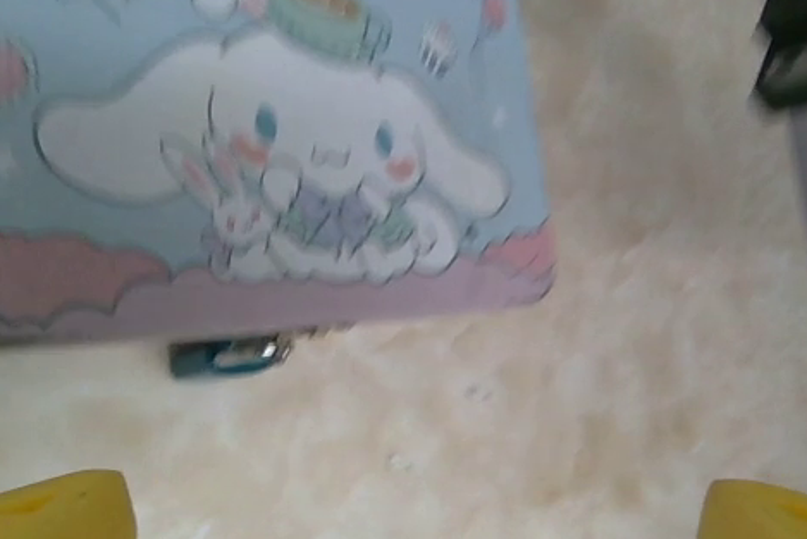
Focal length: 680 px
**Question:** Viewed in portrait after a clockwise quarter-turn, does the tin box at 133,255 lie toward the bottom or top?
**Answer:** Top

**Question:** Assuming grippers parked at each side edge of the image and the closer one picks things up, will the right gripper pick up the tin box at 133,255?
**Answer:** No

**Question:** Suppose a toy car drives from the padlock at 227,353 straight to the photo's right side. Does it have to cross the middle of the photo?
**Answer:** Yes

